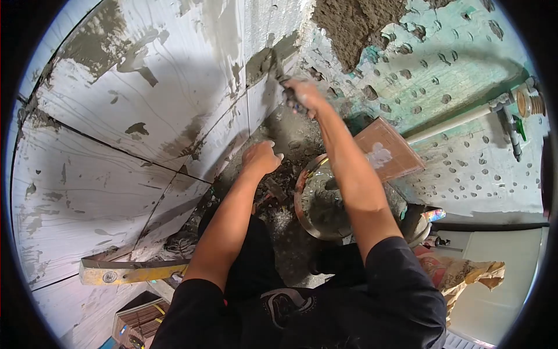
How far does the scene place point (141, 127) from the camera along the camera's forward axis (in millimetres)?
173

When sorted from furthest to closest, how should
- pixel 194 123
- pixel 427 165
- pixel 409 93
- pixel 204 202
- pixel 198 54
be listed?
pixel 204 202
pixel 427 165
pixel 409 93
pixel 194 123
pixel 198 54

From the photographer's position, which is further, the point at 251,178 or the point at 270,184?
the point at 270,184

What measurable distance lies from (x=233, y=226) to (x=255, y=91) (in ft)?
1.160

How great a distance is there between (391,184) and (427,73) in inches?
25.99

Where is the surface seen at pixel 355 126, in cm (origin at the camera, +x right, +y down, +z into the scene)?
(30.2, -20.2, 65.5)

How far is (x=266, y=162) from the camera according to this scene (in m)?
0.389

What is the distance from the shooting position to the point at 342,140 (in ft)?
1.061

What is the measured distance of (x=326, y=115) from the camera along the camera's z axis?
1.075 feet

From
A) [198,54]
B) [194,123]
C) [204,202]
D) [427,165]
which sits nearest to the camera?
[198,54]

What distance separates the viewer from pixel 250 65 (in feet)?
1.207

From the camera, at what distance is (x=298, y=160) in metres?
0.752

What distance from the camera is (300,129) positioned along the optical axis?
0.795 metres

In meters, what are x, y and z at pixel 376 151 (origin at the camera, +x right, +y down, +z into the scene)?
(0.354, -0.094, 0.590)

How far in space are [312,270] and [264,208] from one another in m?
0.353

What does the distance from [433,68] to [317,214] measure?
66.2 cm

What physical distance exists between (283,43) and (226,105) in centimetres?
24.8

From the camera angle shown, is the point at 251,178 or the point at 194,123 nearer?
the point at 194,123

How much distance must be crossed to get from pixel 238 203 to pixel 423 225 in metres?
0.907

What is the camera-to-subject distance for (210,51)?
0.191 metres

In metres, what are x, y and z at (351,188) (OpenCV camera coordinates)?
(0.132, 0.022, 0.316)

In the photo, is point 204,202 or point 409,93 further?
point 204,202

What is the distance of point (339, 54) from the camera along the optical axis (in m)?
0.409
